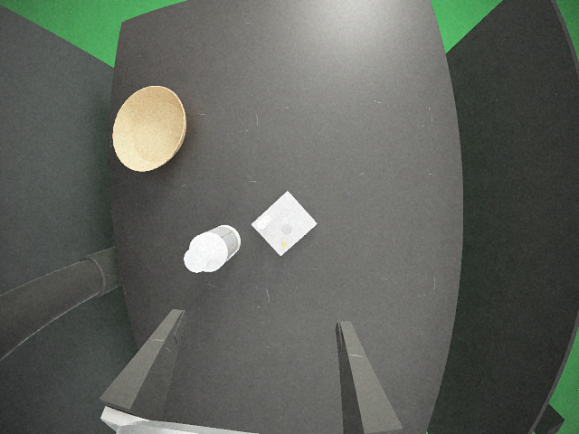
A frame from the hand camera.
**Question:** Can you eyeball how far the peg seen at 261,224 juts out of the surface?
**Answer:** 56mm

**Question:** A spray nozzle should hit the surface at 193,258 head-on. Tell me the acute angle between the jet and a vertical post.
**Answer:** 0 degrees

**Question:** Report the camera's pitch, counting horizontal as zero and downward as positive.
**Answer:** 84 degrees

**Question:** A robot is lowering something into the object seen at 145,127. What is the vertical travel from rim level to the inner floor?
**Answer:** 41mm

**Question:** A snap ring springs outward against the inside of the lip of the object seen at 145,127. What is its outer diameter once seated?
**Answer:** 144mm

